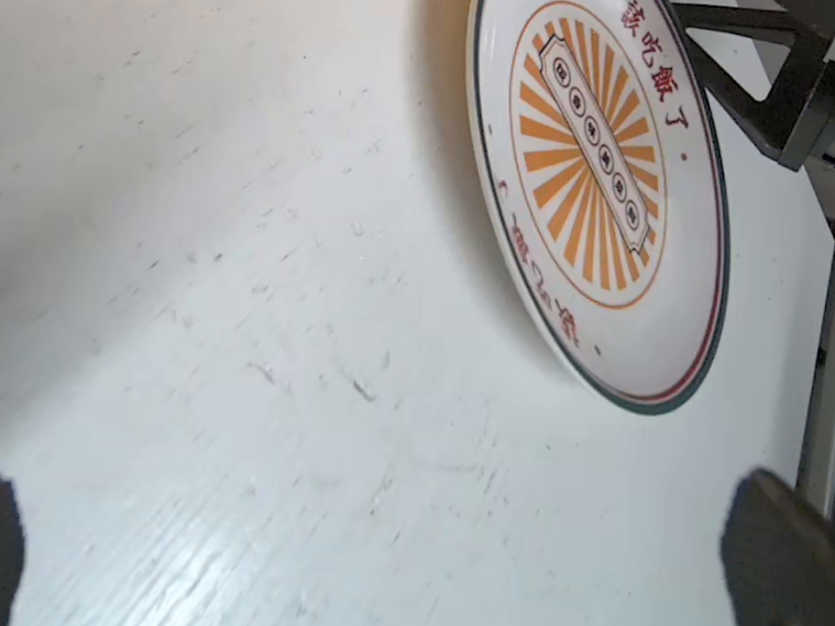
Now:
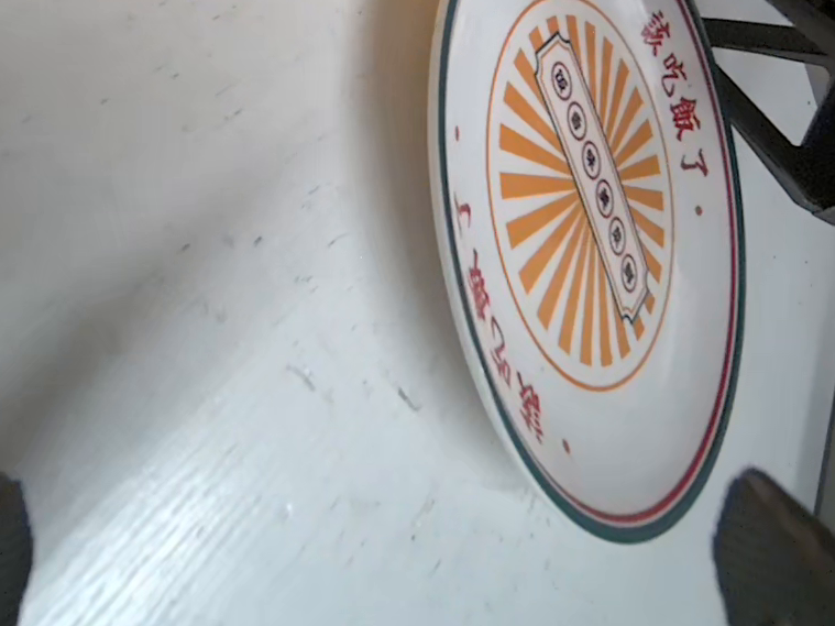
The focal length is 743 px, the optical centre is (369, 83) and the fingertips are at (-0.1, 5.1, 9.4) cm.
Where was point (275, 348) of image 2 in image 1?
[238, 347]
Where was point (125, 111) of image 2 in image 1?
[99, 154]
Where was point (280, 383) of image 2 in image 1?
[243, 377]
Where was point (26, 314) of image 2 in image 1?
[21, 323]
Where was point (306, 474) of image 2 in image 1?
[270, 456]
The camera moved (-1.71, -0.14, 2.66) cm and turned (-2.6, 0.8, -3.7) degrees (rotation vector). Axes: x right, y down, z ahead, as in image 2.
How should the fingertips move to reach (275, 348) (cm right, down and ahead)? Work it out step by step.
Same point in image 1: (238, 347)
Lens distortion: small
Corrected for the turn = (238, 347) rotated by (2.6, -0.8, 3.7) degrees = (214, 301)
Shift in x = 214 − 275 = -61 px
Pixels from centre = 214 − 369 = -155 px
Depth = (focal length × move right − pixels from centre × move ahead) / shift = (743 × (-1.71) − (-155) × 2.66) / (-61) = (-1270.53 − (-412.3)) / (-61) = -858.23 / (-61) = 14.1 cm
Right of the camera ≈ -1.8 cm
Down from the camera ≈ 4.7 cm
Offset = (right, down, depth) − fingertips = (-1.8, 4.7, 14.1) − (-0.1, 5.1, 9.4) = (-1.7, -0.4, 4.7) cm
Would closing now pinch that exact spot? no
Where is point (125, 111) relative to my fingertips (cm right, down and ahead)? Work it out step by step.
Same point in image 1: (99, 154)
Lens distortion: small
Corrected for the turn = (99, 154) rotated by (2.6, -0.8, 3.7) degrees = (85, 102)
Shift in x = 85 − 125 = -40 px
Pixels from centre = 85 − 369 = -284 px
Depth = (focal length × move right − pixels from centre × move ahead) / shift = (743 × (-1.71) − (-284) × 2.66) / (-40) = (-1270.53 − (-755.44)) / (-40) = -515.09 / (-40) = 12.9 cm
Right of the camera = (x − centre x) × depth / focal length = (125 − 369) × 12.9 / 743 = -4.2 cm
Down from the camera = (y − centre y) × depth / focal length = (111 − 83) × 12.9 / 743 = 0.5 cm
Offset = (right, down, depth) − fingertips = (-4.2, 0.5, 12.9) − (-0.1, 5.1, 9.4) = (-4.1, -4.6, 3.5) cm
Would closing now pinch that exact spot? no
